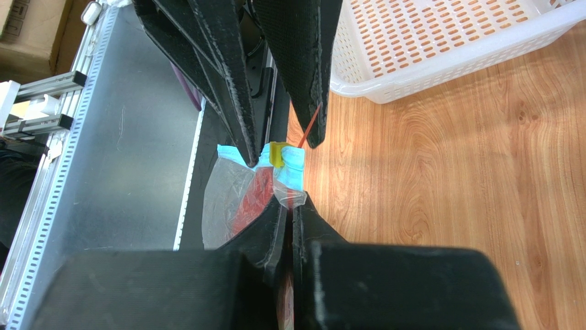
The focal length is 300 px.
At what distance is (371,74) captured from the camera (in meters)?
0.382

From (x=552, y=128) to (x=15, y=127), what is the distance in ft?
3.446

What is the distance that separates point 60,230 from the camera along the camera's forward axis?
1.877 feet

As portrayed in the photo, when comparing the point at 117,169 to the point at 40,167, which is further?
the point at 40,167

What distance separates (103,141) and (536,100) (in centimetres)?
70.2

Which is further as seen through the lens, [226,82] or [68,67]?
[68,67]

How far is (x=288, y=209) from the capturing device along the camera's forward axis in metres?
0.118

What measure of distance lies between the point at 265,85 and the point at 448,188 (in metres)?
0.293

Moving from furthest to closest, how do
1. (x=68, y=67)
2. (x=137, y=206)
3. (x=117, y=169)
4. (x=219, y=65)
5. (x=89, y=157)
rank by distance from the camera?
(x=68, y=67) → (x=89, y=157) → (x=117, y=169) → (x=137, y=206) → (x=219, y=65)

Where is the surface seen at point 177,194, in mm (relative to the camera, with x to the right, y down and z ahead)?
(-177, 48, 467)

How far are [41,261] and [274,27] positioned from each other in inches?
27.33

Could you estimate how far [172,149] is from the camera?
505 millimetres

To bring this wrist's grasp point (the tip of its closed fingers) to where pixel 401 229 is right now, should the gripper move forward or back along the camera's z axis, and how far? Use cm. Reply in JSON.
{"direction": "forward", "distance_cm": 17.0}

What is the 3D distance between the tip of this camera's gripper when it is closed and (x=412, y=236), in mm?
218

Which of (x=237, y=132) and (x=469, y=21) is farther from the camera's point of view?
(x=469, y=21)

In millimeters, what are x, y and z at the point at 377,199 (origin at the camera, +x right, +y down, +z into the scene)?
(102, 41, 339)

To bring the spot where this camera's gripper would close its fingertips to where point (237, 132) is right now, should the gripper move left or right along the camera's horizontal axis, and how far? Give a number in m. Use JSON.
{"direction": "left", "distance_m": 0.020}

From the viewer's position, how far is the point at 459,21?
353mm

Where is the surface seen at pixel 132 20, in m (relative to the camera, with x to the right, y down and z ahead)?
(-0.375, -0.342, 0.700)

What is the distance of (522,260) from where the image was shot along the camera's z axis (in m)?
0.268

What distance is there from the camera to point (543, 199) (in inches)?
10.80

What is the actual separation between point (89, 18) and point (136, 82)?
344 mm

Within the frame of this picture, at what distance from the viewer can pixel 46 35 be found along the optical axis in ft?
3.204

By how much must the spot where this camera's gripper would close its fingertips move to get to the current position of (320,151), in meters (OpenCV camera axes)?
(0.042, -0.033, 0.238)

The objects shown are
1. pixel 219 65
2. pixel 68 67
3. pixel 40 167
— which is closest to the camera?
pixel 219 65

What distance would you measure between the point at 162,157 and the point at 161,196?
0.234ft

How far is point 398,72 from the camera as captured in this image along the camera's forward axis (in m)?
0.261
